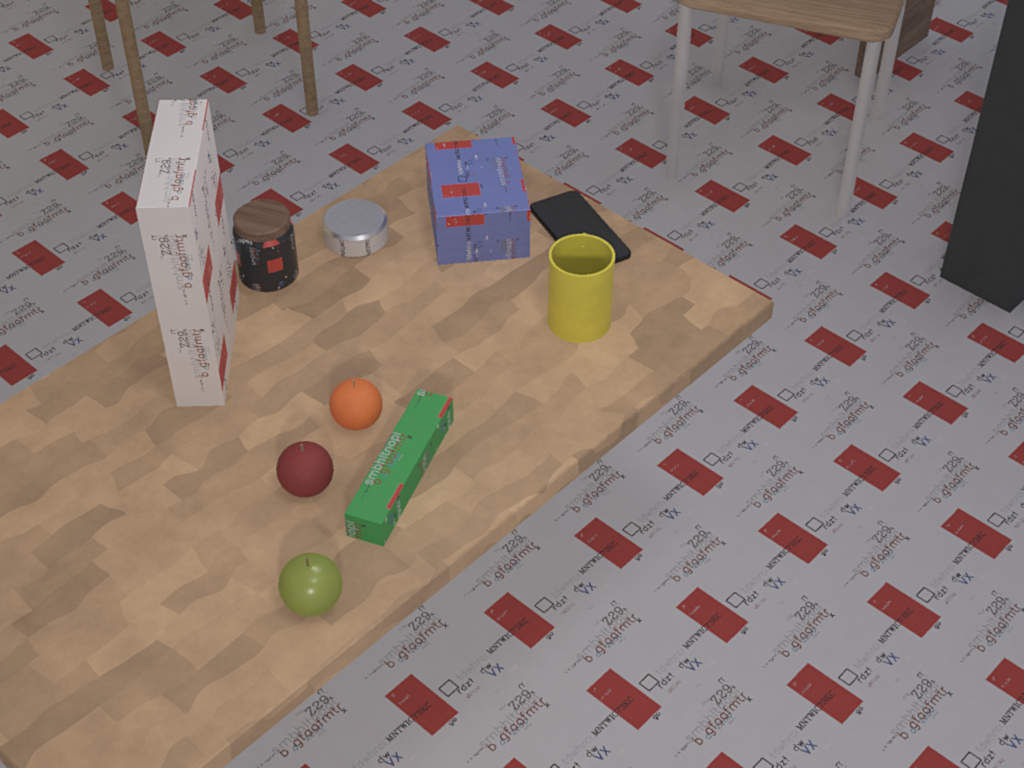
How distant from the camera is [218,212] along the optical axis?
1846 millimetres

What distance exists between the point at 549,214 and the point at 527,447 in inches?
16.33

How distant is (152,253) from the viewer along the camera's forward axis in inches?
66.75

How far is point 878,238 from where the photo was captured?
3345 millimetres

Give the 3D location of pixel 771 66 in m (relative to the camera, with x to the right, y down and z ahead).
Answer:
(0.620, -0.759, 3.805)

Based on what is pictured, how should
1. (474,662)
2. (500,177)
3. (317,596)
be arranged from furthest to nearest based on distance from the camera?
(474,662) → (500,177) → (317,596)

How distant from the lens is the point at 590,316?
190.8 cm

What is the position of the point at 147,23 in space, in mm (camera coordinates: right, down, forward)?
(-902, -892, 3939)

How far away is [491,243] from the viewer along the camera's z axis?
2026 mm

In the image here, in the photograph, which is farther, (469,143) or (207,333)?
(469,143)

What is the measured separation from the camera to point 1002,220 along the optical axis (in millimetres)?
3064

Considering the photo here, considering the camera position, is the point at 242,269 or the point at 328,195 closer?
the point at 242,269

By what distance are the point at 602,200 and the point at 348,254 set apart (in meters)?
1.469

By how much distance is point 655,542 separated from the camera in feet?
9.040

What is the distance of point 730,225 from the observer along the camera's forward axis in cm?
337.5

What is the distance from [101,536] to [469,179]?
0.660 meters

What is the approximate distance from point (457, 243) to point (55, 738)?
2.626ft

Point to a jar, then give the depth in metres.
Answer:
[265, 245], 1.945 metres

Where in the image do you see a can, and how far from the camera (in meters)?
[355, 228], 2.038 meters
